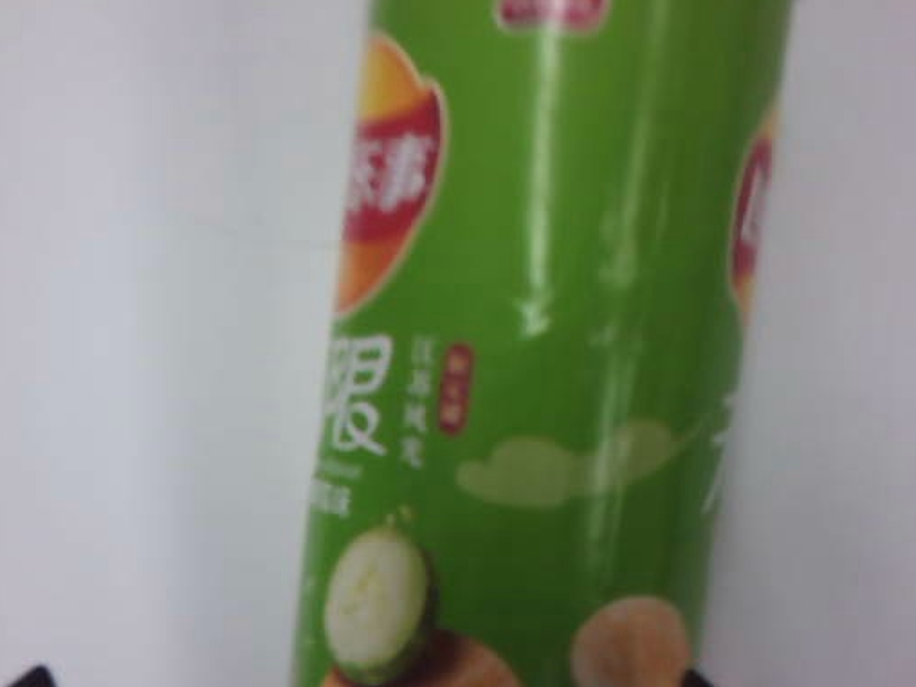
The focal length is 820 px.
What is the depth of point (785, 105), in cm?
16.1
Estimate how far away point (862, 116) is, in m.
0.158
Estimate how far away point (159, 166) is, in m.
0.201
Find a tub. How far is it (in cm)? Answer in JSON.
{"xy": [552, 388], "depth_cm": 10.6}
